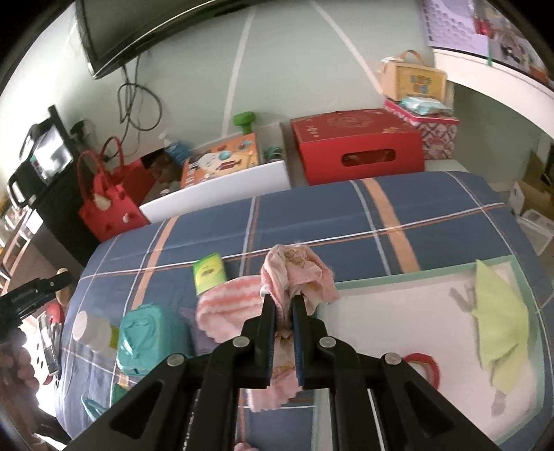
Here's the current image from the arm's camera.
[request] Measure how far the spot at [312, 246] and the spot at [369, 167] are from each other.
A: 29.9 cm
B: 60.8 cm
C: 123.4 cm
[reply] A
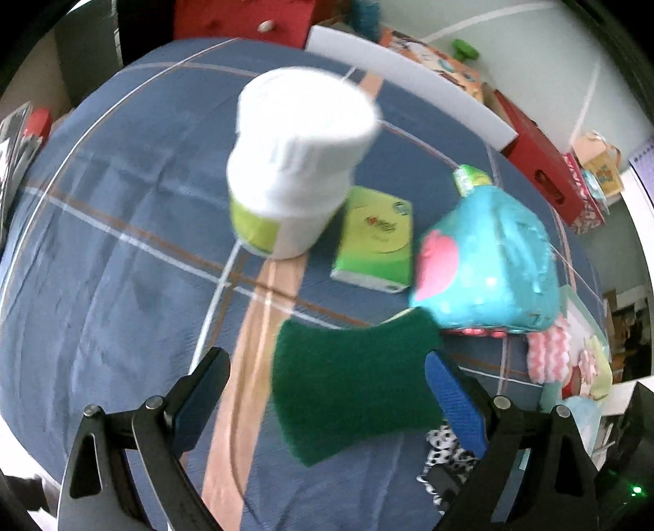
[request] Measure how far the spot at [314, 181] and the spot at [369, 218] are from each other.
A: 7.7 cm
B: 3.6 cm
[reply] A
